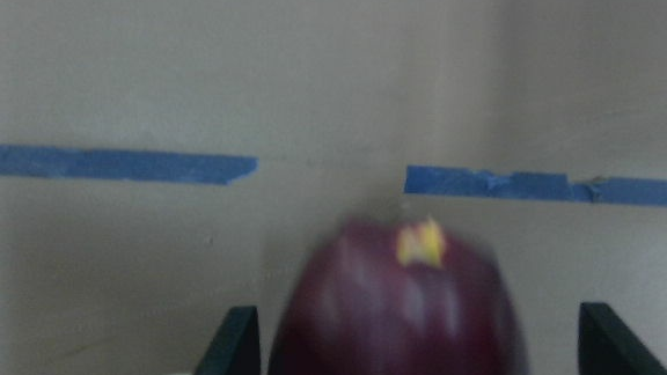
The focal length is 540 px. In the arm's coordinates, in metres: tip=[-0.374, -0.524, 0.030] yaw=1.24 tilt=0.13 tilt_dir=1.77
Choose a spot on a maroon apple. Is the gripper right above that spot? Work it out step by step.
Maroon apple: pixel (400, 314)
Going straight down, the gripper lands at: (411, 309)
Gap right in the picture ~ -0.004 m
Gap up in the picture ~ -0.001 m
Picture right, in the arm's axes = (cos(yaw), sin(yaw)) = (cos(1.24), sin(1.24)) = (0.325, 0.946)
Picture up, in the arm's axes = (-sin(yaw), cos(yaw)) = (-0.946, 0.325)
Move = gap right * picture right + gap up * picture up = -0.004 * (0.325, 0.946) + (-0.001) * (-0.946, 0.325) = (0.000, -0.004) m
Goal = tip + move = (-0.374, -0.524) + (0.000, -0.004) = (-0.374, -0.528) m
Distance to move = sqrt(0.000**2 + (-0.004)**2) = 0.004 m
Lined up (within 0.02 m)? 0.004 < 0.02, so yes
